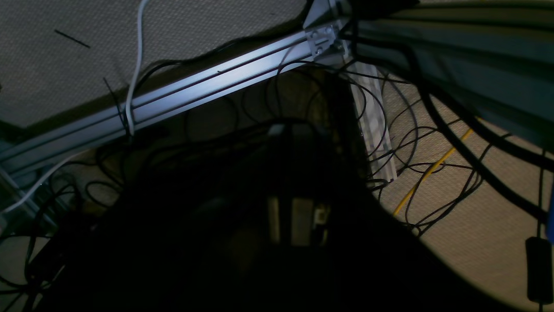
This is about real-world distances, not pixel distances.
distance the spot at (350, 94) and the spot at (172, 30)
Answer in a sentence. The segment joining the spot at (350, 94) and the spot at (172, 30) has a length of 37.9 cm.
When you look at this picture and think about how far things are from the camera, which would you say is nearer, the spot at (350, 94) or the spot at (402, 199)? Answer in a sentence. Of the two, the spot at (350, 94) and the spot at (402, 199), the one nearest the camera is the spot at (350, 94).
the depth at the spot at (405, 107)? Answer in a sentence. From where the picture was taken, the spot at (405, 107) is about 65.3 cm away.
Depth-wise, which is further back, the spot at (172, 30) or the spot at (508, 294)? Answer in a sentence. In terms of distance to the camera, between the spot at (172, 30) and the spot at (508, 294) the larger belongs to the spot at (508, 294).
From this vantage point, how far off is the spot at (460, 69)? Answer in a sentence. The z-distance from the camera to the spot at (460, 69) is 19.1 cm.
